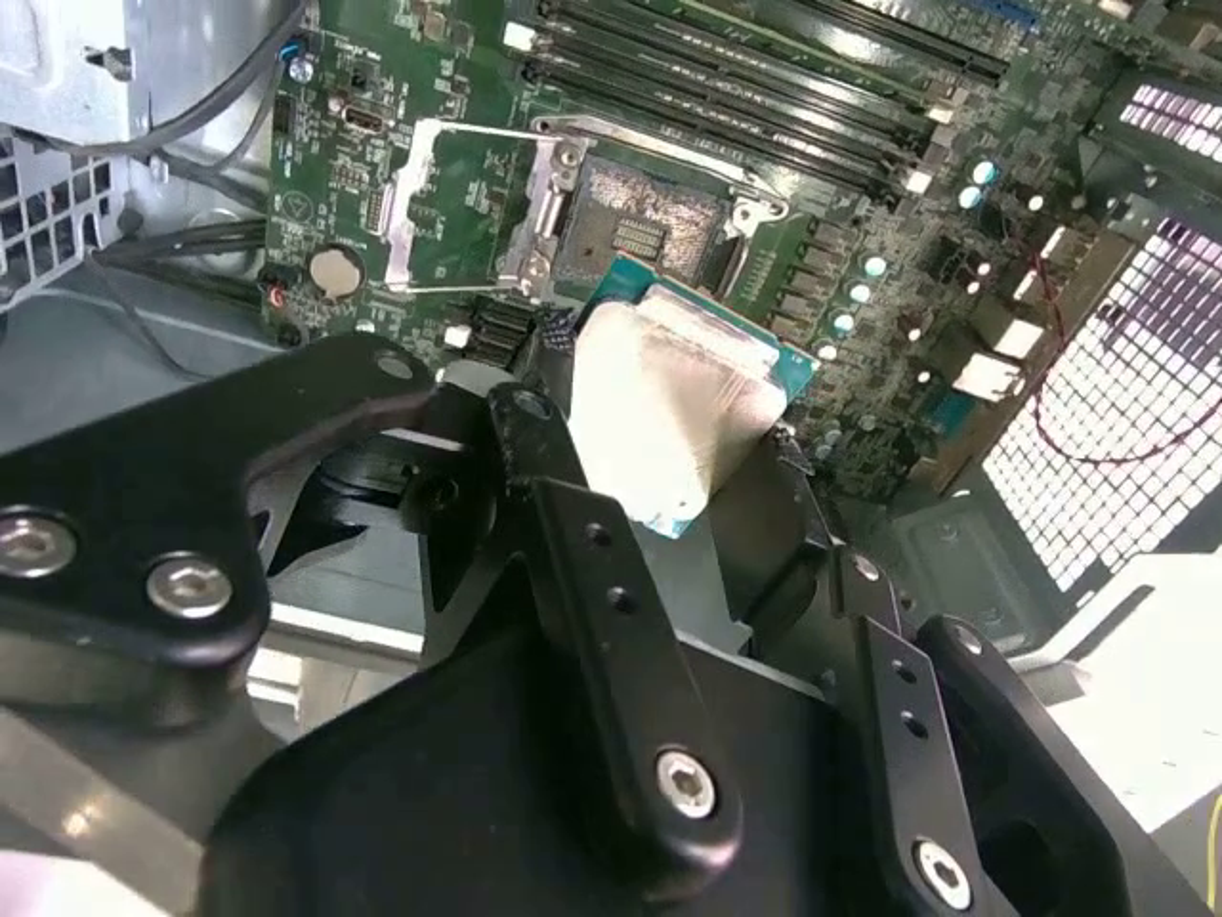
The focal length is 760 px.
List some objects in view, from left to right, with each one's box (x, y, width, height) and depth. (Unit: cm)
black cable: [53, 0, 256, 157], 23.6 cm
black cable: [95, 220, 170, 42], 31.4 cm
black cable: [105, 260, 158, 51], 33.1 cm
black cable: [157, 151, 110, 61], 30.7 cm
green computer motherboard: [262, 0, 960, 501], 28.4 cm

